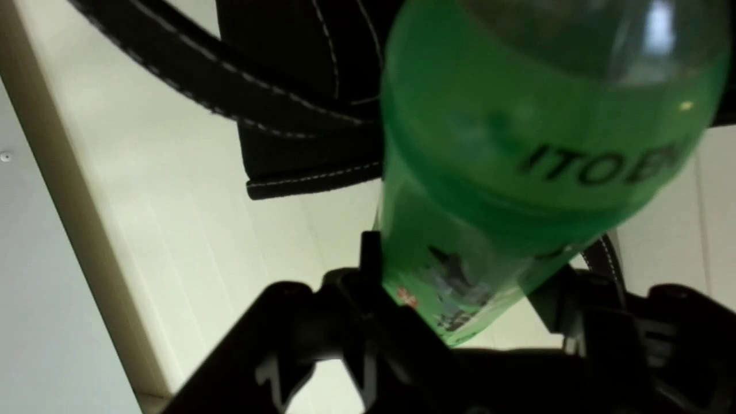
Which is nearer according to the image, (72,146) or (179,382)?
(72,146)

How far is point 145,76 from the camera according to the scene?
486 mm

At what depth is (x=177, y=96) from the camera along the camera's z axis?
0.48 meters

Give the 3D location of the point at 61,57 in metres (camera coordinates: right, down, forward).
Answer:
(-0.389, -0.189, 0.529)

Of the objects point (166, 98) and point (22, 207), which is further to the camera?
point (22, 207)

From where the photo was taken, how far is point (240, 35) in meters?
0.24

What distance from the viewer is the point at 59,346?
58.5 centimetres

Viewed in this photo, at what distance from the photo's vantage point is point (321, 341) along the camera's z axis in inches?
4.58

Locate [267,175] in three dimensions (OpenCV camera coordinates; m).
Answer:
(-0.053, -0.017, 0.215)

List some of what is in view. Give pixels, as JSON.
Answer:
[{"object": "green bottle", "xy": [518, 156]}]

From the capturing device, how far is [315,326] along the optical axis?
0.11 m

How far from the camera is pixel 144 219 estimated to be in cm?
57.2

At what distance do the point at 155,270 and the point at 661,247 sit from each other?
59.9cm

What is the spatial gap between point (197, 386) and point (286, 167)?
0.14 metres

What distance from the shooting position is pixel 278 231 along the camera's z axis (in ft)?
1.59

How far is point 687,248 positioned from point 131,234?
63.4 cm

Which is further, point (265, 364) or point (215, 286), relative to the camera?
point (215, 286)

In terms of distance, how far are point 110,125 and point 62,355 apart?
329 millimetres
